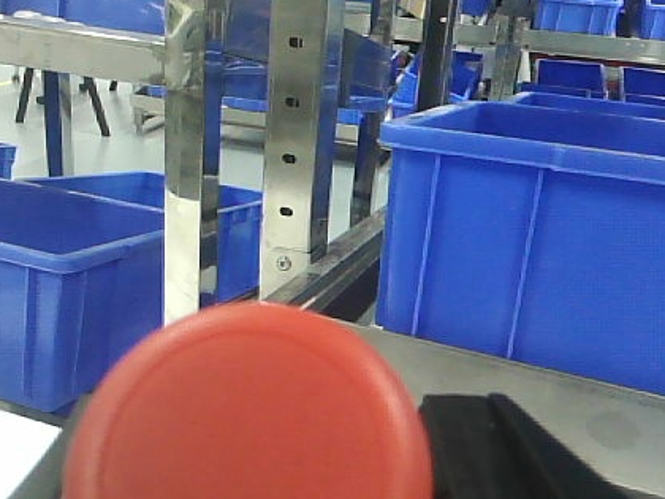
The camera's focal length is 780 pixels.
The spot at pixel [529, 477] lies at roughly 4 in from the camera.
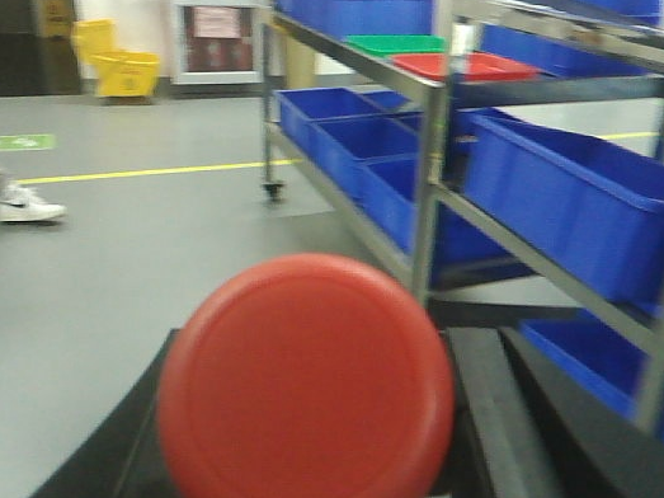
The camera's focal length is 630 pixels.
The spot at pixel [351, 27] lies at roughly 81 in from the camera.
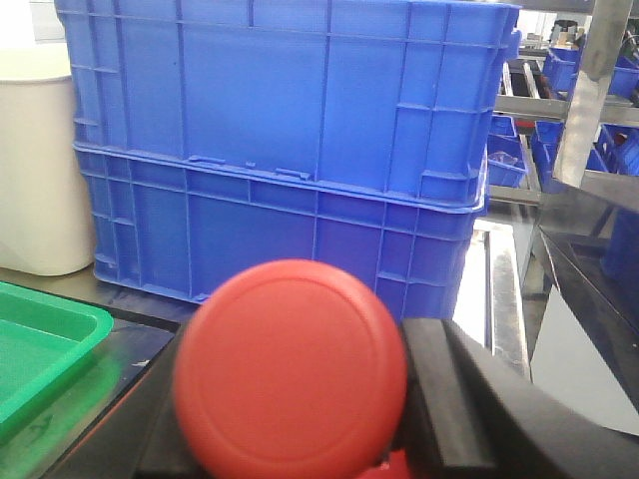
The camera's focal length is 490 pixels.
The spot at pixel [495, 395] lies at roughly 3 in from the camera.
